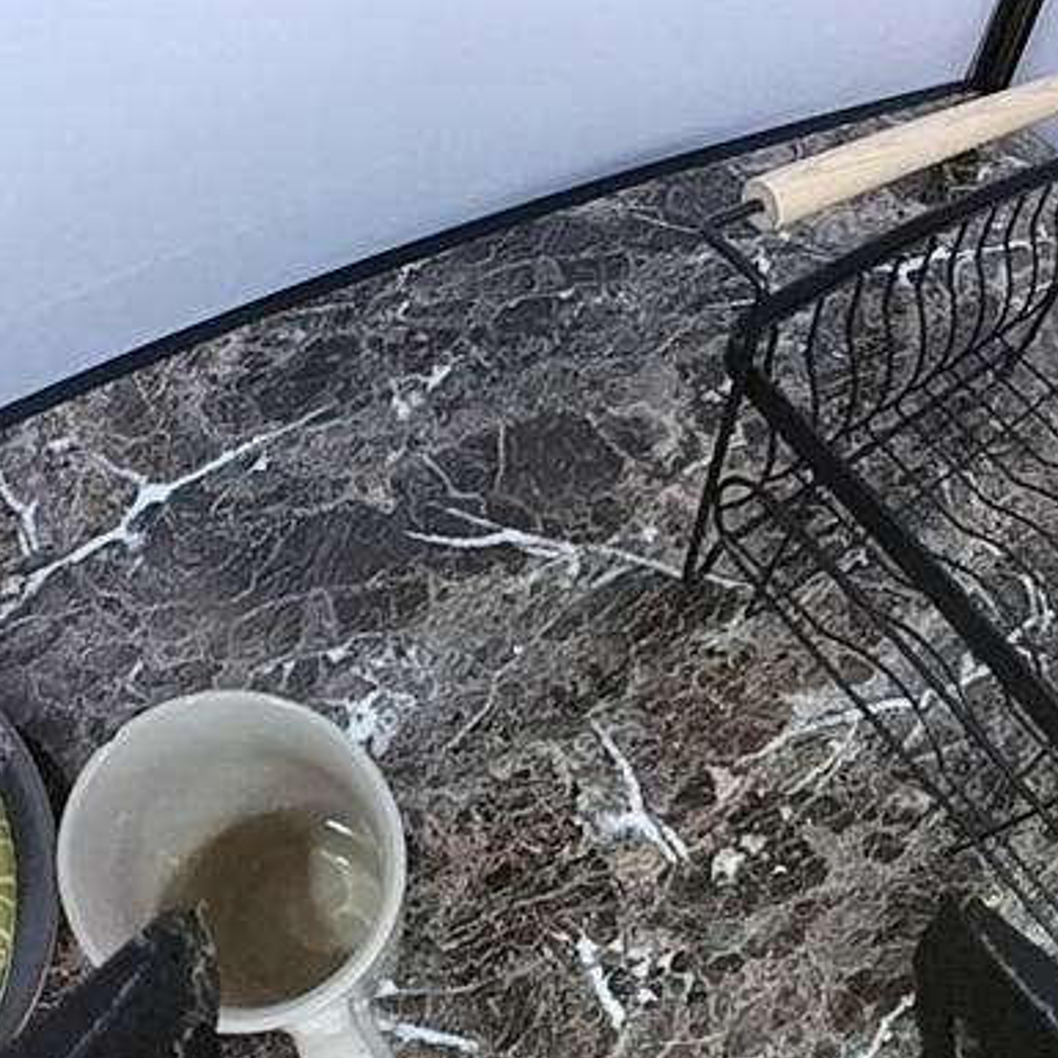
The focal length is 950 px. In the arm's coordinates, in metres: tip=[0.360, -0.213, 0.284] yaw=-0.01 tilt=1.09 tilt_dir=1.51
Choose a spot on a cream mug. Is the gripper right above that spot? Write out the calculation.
Cream mug: at (201, 762)
Spot straight below the gripper: (502, 1055)
Gap right in the picture ~ -0.092 m
Gap up in the picture ~ 0.074 m
Picture right, in the arm's axes = (cos(yaw), sin(yaw)) = (cos(-0.01), sin(-0.01)) = (1.000, -0.010)
Picture up, in the arm's axes = (-sin(yaw), cos(yaw)) = (0.010, 1.000)
Move = gap right * picture right + gap up * picture up = -0.092 * (1.000, -0.010) + 0.074 * (0.010, 1.000) = (-0.091, 0.075) m
Target = tip + move = (0.360, -0.213) + (-0.091, 0.075) = (0.269, -0.138) m
Distance to move = sqrt((-0.091)**2 + 0.075**2) = 0.118 m
Lined up (within 0.02 m)? 0.118 >= 0.02, so no
